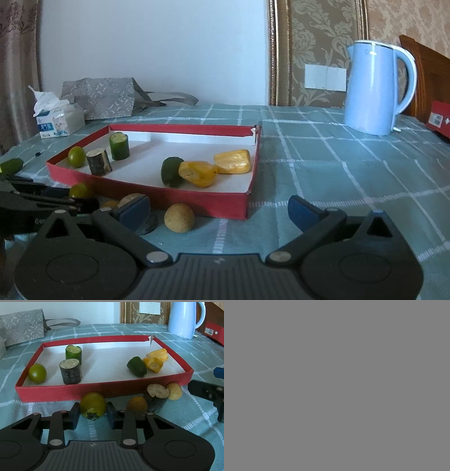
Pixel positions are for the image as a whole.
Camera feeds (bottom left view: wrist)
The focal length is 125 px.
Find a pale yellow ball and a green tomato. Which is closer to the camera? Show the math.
Pale yellow ball: at (175, 391), depth ≈ 16.3 cm
Green tomato: at (93, 404), depth ≈ 13.4 cm
Depths: 13.4 < 16.3
Closer: green tomato
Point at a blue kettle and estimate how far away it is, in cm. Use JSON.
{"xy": [184, 314], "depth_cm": 42.7}
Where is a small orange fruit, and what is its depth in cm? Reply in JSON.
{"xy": [137, 404], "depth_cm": 15.0}
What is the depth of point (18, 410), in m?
0.168
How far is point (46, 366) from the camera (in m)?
0.269
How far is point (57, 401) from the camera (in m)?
0.184
